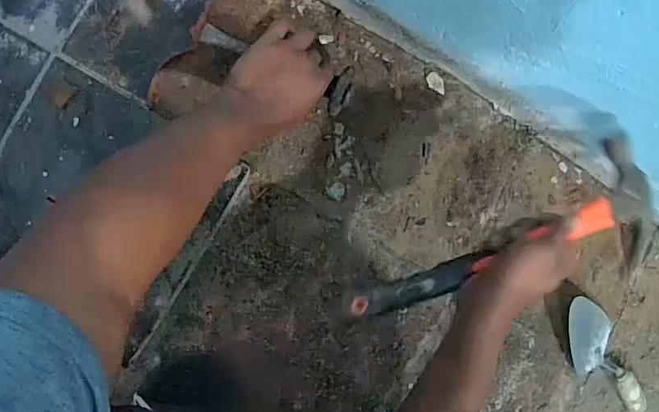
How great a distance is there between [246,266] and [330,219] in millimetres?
119

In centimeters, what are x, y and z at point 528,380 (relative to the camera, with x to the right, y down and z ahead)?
(30.6, 26.5, 68.1)

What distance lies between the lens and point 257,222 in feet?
2.035

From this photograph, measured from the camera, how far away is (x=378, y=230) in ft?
2.085

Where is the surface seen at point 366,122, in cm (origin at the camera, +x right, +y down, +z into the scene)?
(4.8, -10.4, 63.1)

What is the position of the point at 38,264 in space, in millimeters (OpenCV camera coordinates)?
(-154, 37, 240)

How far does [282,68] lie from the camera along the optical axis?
0.481m

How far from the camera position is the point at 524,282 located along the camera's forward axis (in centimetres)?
42.1

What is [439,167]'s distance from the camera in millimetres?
647

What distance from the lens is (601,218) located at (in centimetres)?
44.9

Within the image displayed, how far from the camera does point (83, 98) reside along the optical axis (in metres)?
0.569

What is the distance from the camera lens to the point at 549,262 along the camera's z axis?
0.430 m

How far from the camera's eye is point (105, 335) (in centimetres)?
23.6

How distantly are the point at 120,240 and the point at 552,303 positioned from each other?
634 millimetres
